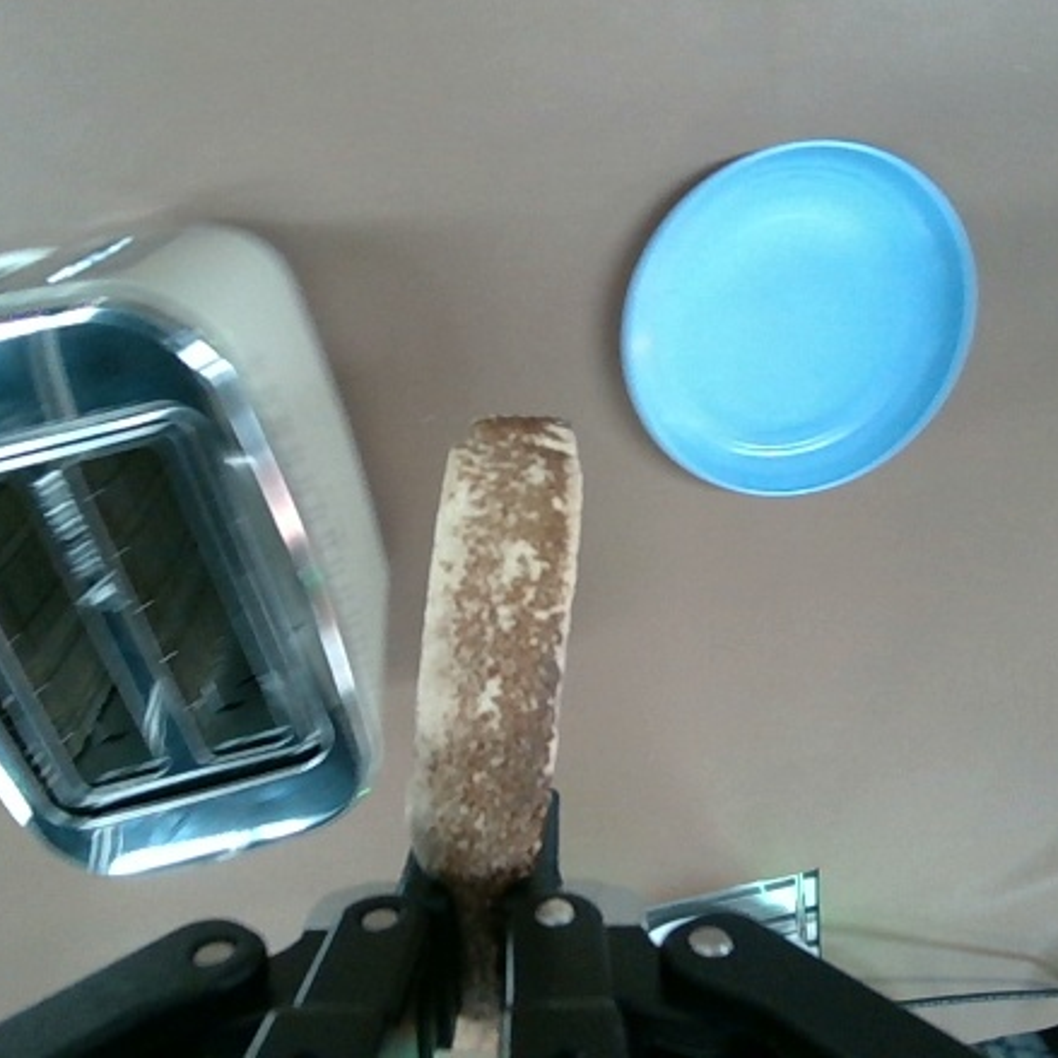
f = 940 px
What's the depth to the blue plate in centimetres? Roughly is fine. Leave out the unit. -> 53
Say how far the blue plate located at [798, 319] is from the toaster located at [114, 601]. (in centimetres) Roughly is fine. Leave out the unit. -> 38
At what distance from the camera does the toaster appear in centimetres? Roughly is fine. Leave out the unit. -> 35
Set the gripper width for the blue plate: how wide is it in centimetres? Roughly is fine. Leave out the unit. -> 20
